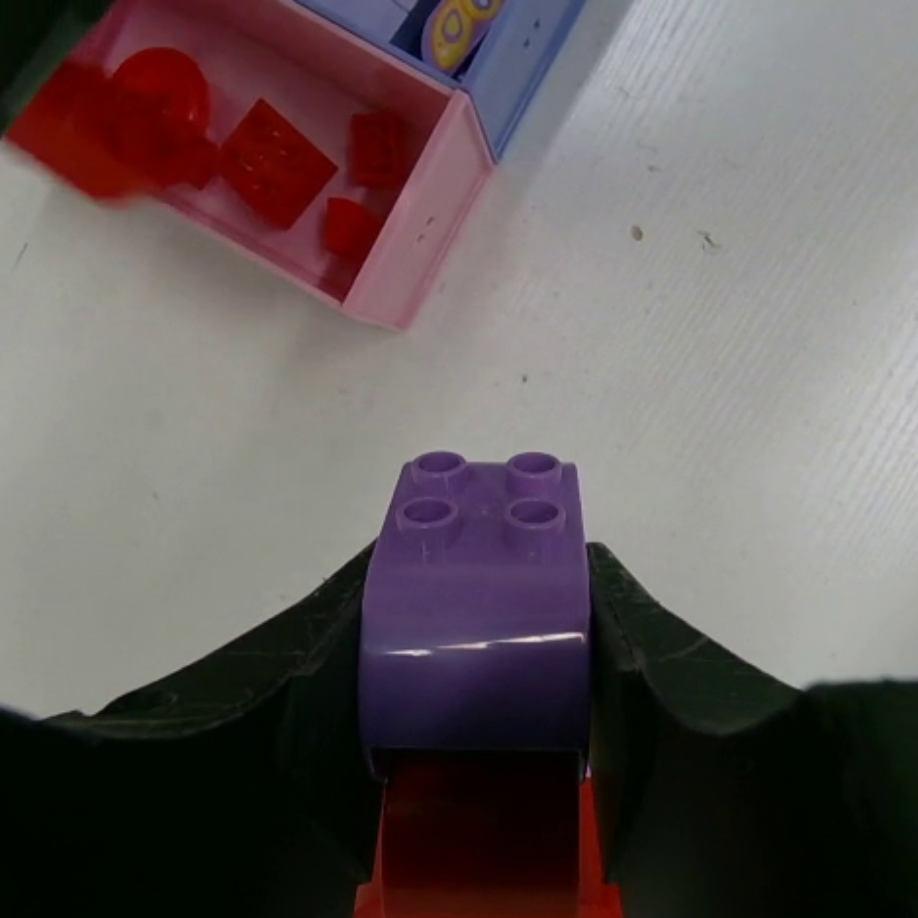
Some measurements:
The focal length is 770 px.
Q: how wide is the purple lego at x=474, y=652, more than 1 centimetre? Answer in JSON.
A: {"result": true}
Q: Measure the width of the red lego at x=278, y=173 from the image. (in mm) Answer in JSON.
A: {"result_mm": 37}
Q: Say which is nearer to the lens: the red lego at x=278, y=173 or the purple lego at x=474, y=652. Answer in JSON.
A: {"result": "purple lego"}
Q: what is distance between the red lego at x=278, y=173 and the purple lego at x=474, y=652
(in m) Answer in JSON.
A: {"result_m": 0.240}
